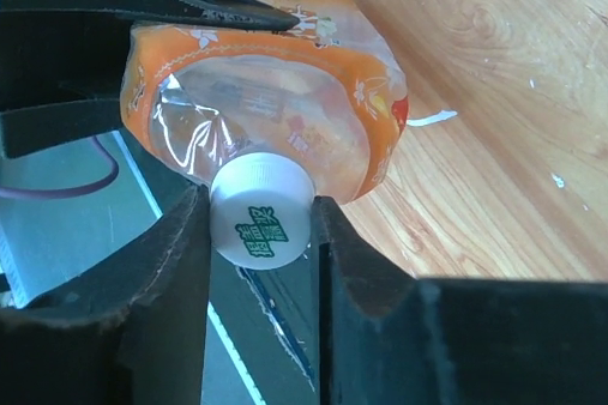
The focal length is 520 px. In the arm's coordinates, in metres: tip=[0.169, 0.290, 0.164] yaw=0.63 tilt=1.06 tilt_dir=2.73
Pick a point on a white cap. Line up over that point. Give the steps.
White cap: at (262, 186)
Going straight down, the gripper lands at: (338, 189)
Error right in the image ≈ 0.009 m (measured in the arm's xy plane; from this camera angle, the point appears left of the landing spot)
Error up in the image ≈ 0.005 m
Image right, in the arm's axes = (cos(yaw), sin(yaw)) = (cos(0.63), sin(0.63)) = (0.808, 0.589)
Image up, in the arm's axes = (-sin(yaw), cos(yaw)) = (-0.589, 0.808)
Move = error right × image right + error up × image up = 0.009 × (0.808, 0.589) + 0.005 × (-0.589, 0.808) = (0.004, 0.009) m
New position = tip + move = (0.169, 0.290) + (0.004, 0.009) = (0.173, 0.299) m
Length of the move = √(0.004² + 0.009²) = 0.010 m
Lined up before the move (within 0.02 m)? 0.010 < 0.02, so yes
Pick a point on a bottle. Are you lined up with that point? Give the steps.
Bottle: at (269, 112)
Going straight down, the gripper lands at: (338, 189)
Error right in the image ≈ -0.013 m
Error up in the image ≈ 0.026 m
Image right, in the arm's axes = (cos(yaw), sin(yaw)) = (cos(0.63), sin(0.63)) = (0.808, 0.589)
Image up, in the arm's axes = (-sin(yaw), cos(yaw)) = (-0.589, 0.808)
Move = error right × image right + error up × image up = -0.013 × (0.808, 0.589) + 0.026 × (-0.589, 0.808) = (-0.026, 0.013) m
New position = tip + move = (0.169, 0.290) + (-0.026, 0.013) = (0.143, 0.303) m
Length of the move = √((-0.026)² + 0.013²) = 0.029 m
Lined up (within 0.02 m)? 0.029 ≥ 0.02, so no
